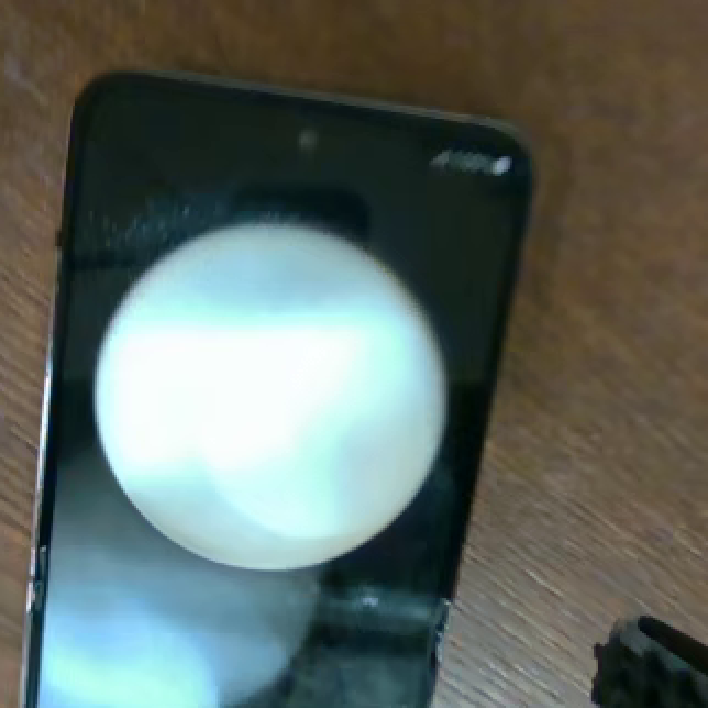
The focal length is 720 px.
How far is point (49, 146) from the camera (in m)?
0.120
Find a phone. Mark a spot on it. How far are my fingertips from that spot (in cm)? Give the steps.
Where the fingertips would meet: at (279, 650), depth ≈ 9.5 cm
Phone: at (293, 223), depth ≈ 11.6 cm
Forward = object depth - fingertip depth = 11.6 - 9.5 = 2.1 cm
Right of the fingertips ≈ 0.2 cm
Down from the fingertips ≈ -6.2 cm
Distance = √(forward² + right² + down²) = √(2.1² + 0.2² + (-6.2)²) = 6.5 cm
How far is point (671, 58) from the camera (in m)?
0.120
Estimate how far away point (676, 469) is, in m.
0.131
